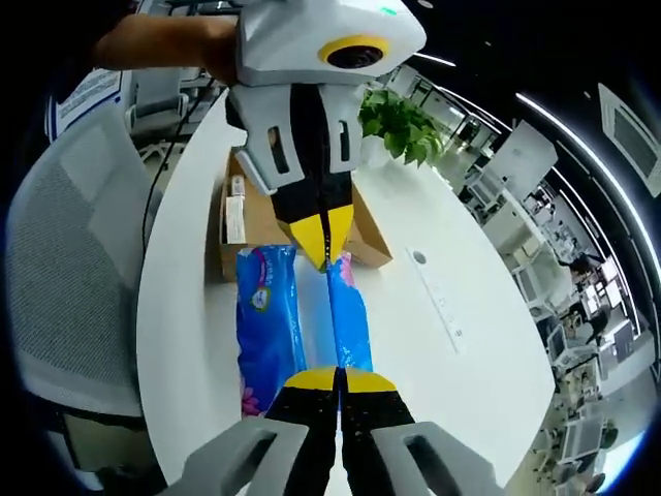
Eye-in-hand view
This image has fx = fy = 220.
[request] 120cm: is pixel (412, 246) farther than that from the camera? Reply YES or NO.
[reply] NO
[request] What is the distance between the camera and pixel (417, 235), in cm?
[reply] 59.6cm
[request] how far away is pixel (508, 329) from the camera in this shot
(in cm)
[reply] 53.0cm
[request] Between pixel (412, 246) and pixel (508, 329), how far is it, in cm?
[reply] 43.6cm
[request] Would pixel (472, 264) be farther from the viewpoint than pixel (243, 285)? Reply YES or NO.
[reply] YES
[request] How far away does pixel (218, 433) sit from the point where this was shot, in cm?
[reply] 17.9cm
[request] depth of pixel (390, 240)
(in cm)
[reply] 52.8cm
